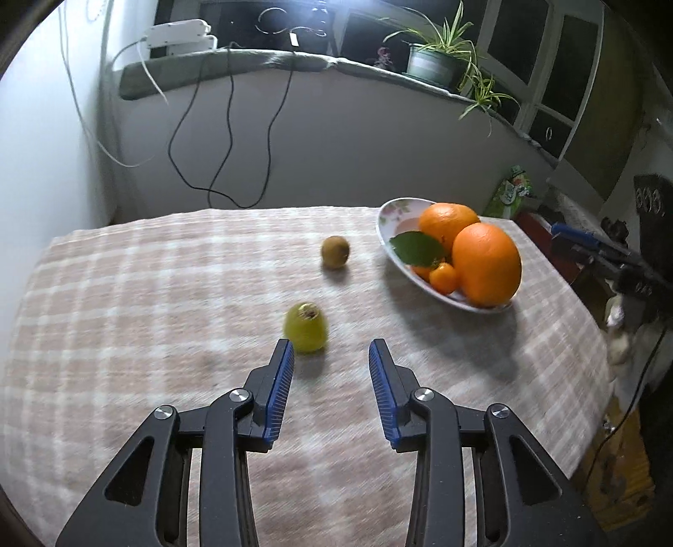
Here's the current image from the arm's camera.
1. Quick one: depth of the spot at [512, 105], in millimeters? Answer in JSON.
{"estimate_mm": 1265}
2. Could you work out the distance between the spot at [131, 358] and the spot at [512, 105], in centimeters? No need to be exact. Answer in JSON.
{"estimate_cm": 235}
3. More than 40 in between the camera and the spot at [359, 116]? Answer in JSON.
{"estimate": false}
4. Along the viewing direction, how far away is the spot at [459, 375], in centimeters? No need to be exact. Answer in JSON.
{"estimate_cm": 19}
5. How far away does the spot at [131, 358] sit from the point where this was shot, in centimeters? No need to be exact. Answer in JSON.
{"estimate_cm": 14}
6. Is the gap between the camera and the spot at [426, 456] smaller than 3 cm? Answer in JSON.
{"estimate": false}
